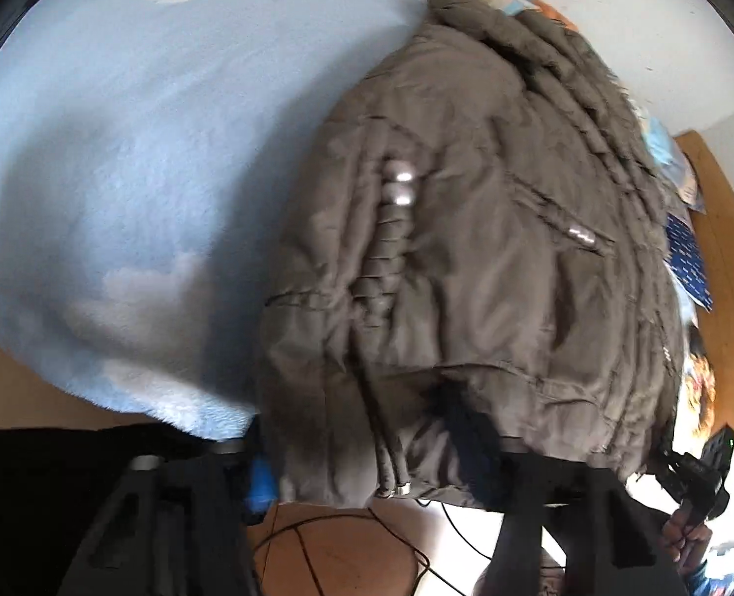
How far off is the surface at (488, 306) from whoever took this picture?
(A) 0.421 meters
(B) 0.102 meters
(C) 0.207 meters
(B) 0.102 meters
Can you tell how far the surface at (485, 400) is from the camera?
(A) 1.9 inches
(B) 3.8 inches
(B) 3.8 inches
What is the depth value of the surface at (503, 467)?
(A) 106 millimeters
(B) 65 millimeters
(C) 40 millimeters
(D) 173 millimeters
(B) 65 millimeters
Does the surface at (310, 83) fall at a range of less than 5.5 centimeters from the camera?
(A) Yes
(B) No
(B) No
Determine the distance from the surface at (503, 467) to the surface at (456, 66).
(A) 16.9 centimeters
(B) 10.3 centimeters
(A) 16.9 centimeters
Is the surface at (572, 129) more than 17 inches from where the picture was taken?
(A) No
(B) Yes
(A) No
